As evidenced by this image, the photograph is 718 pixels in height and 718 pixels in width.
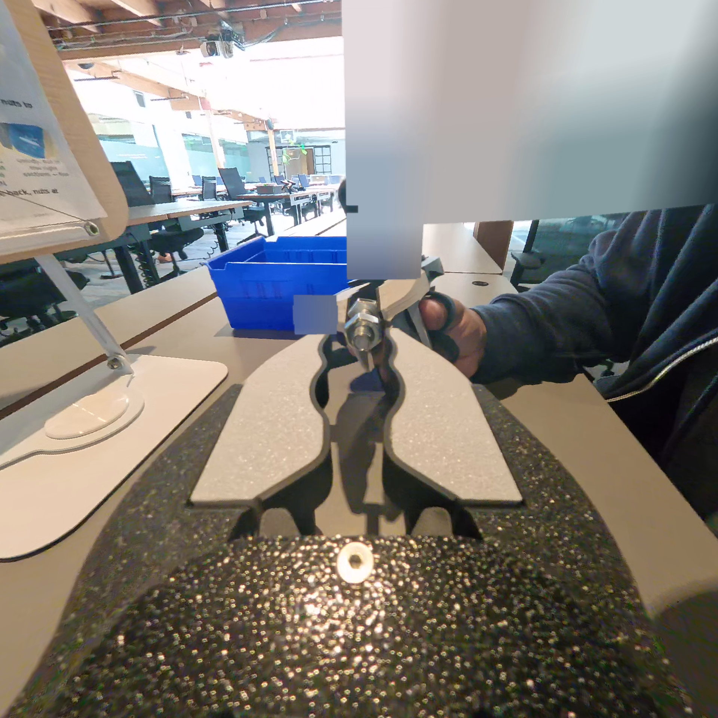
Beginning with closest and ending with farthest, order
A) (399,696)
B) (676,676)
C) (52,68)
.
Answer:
(399,696)
(676,676)
(52,68)

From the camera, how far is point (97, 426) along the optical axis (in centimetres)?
26.6

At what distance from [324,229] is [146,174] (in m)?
5.563

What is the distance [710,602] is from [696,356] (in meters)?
0.164

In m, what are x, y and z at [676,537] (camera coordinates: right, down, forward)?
(0.201, 0.113, 0.191)

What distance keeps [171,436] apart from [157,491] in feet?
0.812

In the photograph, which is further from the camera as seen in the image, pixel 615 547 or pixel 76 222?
pixel 76 222

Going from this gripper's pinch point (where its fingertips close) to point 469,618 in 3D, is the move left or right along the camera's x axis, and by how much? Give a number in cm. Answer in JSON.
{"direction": "right", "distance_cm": 1.6}

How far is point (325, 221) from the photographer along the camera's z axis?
1472mm

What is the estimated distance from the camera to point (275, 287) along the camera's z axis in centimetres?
41.0

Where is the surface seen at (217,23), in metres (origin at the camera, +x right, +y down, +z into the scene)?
(-2.130, -5.052, 4.534)

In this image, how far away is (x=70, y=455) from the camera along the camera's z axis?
9.76 inches

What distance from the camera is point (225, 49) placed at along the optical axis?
4.637m

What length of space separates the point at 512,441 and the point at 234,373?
0.338m

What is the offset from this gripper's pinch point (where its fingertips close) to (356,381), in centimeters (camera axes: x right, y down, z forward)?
(-0.2, 3.7, 19.8)

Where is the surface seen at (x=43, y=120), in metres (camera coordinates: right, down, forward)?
(-0.281, -0.212, 0.268)

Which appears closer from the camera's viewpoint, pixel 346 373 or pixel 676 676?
pixel 676 676

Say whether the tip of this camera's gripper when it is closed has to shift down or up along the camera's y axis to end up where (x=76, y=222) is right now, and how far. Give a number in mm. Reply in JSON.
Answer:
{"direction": "up", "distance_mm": 117}

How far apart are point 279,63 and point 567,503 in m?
7.116

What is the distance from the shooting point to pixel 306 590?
0.150 ft

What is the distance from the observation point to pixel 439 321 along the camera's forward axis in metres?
0.209

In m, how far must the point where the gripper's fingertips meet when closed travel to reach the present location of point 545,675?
0.119

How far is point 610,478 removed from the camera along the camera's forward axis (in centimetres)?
22.9

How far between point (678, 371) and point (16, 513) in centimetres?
50.1

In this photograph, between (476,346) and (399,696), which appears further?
(476,346)

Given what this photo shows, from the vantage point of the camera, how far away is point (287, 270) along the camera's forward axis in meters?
0.392

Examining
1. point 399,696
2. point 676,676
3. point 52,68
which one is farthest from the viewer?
point 52,68
